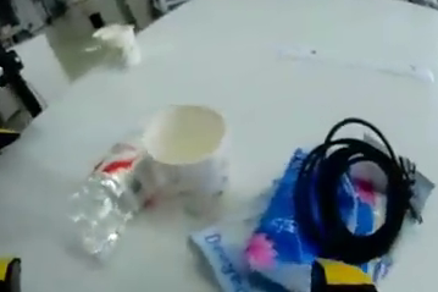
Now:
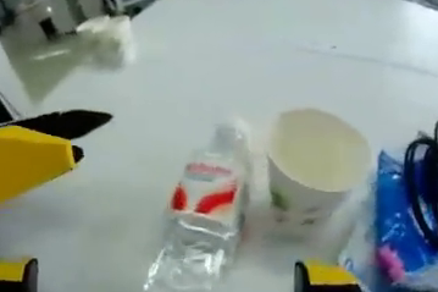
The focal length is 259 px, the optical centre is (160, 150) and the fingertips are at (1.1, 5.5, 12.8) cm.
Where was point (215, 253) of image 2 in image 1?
[108, 201]
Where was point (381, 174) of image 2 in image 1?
[288, 170]
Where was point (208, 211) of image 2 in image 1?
[109, 172]
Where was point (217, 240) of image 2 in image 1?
[113, 194]
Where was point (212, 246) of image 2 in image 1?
[106, 195]
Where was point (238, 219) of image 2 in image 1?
[132, 182]
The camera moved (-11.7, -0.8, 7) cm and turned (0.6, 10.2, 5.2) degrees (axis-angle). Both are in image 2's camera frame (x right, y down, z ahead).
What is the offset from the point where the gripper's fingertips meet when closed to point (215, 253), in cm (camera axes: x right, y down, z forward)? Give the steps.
Same point in image 1: (108, 201)
Lens distortion: small
With the camera's turn undone = (108, 201) rotated by (-0.6, -10.2, -5.2) degrees = (63, 214)
Disparity in x = 63 − 215 = -152 px
Pixels from centre = 63 − 160 = -97 px
Depth = (focal length × move right − pixels from centre × move ahead) / disparity = (259 × (-11.7) − (-97) × 7) / (-152) = (-3030.3 − (-679)) / (-152) = -2351.3 / (-152) = 15.5 cm
Right of the camera ≈ 3.5 cm
Down from the camera ≈ 6.6 cm
Offset = (right, down, depth) − fingertips = (3.5, 6.6, 15.5) − (1.1, 5.5, 12.8) = (2.4, 1.1, 2.7) cm
Between the fingers? no
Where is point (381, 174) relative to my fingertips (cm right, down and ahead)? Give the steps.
Same point in image 1: (288, 170)
Lens distortion: too large to triangulate
Depth by eye ≈ 16.6 cm
Right of the camera ≈ 19.4 cm
Down from the camera ≈ 2.1 cm
Offset = (right, down, depth) − fingertips = (19.4, 2.1, 16.6) − (1.1, 5.5, 12.8) = (18.3, -3.4, 3.8) cm
Between the fingers? no
